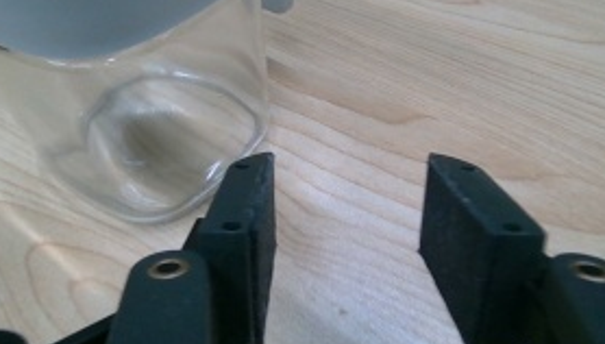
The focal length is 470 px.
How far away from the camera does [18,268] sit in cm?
14.4

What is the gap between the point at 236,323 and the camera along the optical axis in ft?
0.25

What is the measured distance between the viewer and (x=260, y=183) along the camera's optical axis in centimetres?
8.8

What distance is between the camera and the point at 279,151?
0.578 feet

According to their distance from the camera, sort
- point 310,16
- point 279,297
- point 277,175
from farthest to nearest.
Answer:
point 310,16
point 277,175
point 279,297

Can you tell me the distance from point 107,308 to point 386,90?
133mm

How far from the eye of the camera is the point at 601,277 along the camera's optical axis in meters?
0.07

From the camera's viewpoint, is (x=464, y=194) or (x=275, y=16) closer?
(x=464, y=194)

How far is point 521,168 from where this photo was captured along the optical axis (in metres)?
0.17

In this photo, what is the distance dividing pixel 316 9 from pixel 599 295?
203 millimetres

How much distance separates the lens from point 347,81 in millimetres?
201

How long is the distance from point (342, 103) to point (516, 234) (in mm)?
128

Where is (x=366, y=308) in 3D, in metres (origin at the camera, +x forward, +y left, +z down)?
(0.136, -0.019, 0.040)

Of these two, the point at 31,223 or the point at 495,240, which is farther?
the point at 31,223

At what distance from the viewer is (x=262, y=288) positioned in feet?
0.26

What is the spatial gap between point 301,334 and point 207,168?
6.7 cm

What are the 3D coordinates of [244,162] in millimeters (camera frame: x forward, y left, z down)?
(99, 12, -2)

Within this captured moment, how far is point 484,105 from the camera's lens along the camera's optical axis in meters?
0.19

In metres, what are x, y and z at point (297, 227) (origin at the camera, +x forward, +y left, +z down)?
(0.154, 0.002, 0.018)

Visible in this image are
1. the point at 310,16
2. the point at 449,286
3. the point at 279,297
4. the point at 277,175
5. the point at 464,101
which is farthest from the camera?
the point at 310,16

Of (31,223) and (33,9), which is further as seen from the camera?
(31,223)

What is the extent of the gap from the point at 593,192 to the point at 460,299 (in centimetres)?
11.0
